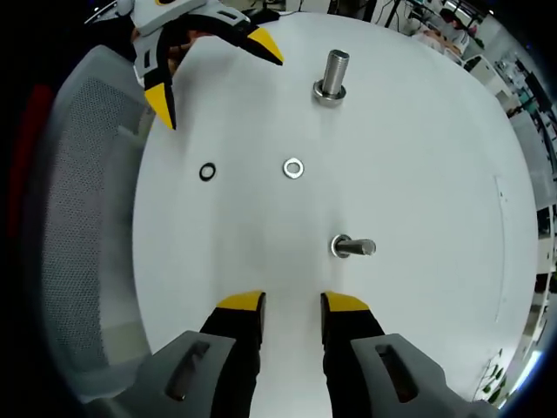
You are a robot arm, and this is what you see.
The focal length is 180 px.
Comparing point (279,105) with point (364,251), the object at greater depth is point (279,105).
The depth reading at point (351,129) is 0.171 m.
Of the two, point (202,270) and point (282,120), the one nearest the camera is point (202,270).
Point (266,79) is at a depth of 0.184 m.
